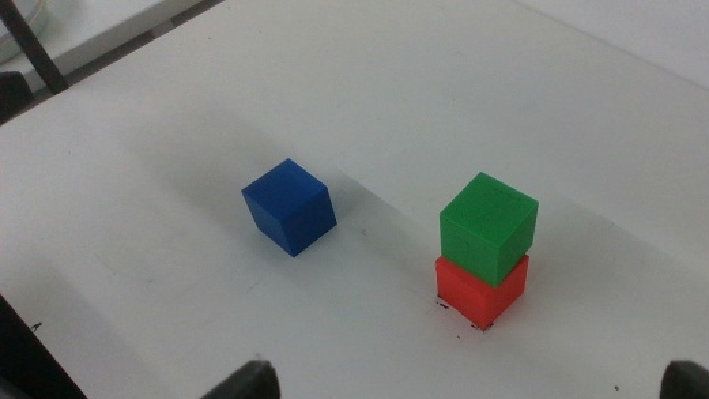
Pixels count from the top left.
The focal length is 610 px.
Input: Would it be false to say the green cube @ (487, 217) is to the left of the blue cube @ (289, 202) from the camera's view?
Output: yes
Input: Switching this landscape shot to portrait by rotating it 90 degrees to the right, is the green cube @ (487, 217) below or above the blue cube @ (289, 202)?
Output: below
